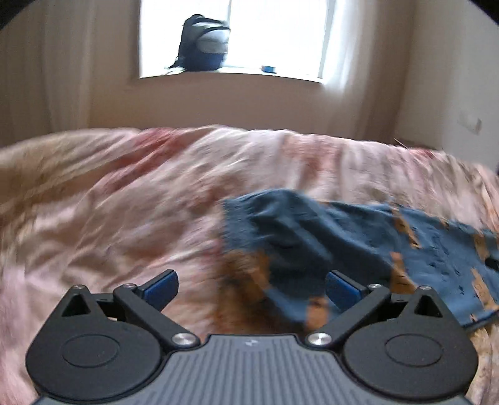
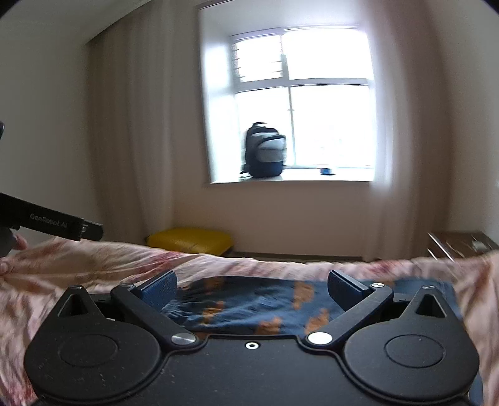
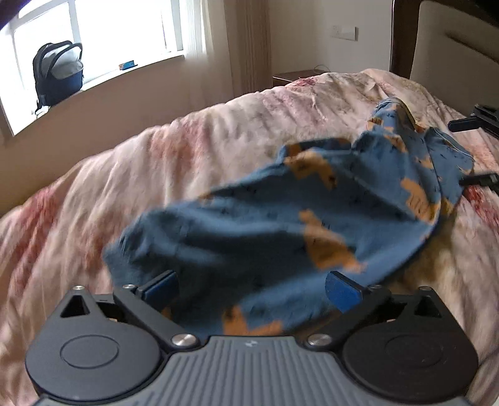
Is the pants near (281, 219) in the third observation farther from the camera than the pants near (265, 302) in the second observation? no
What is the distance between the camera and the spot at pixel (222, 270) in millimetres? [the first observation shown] 187
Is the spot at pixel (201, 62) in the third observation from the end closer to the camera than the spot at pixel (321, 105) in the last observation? no
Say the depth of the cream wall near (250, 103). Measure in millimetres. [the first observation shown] 1440
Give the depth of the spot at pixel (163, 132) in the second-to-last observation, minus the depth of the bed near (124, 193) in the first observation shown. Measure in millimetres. 1448
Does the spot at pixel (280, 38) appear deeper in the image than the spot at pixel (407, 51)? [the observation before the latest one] yes
